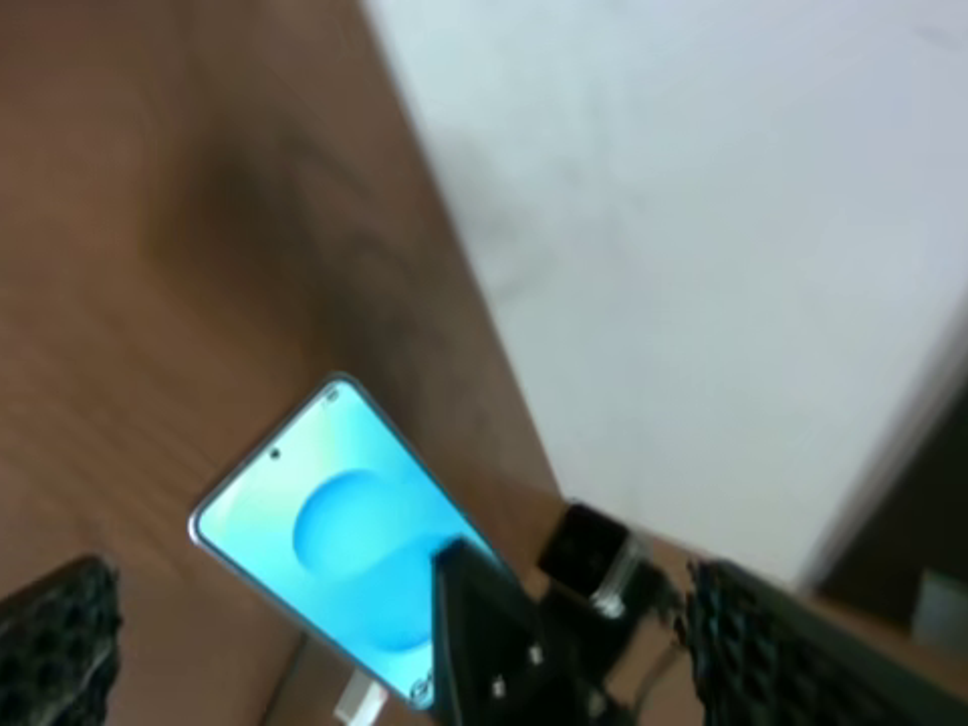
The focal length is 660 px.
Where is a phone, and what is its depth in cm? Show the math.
Location: (329, 517)
Edge pixels: (302, 621), (422, 464)
Span in pixels = √((422 − 302)² + (621 − 464)²) = 198 px
Real span ≈ 6.8 cm
Depth = focal length × real span / span in pixels = 660 × 6.8 / 198 = 22.7 cm
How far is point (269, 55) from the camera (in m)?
0.352
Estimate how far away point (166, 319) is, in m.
0.350
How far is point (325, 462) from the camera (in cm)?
21.3
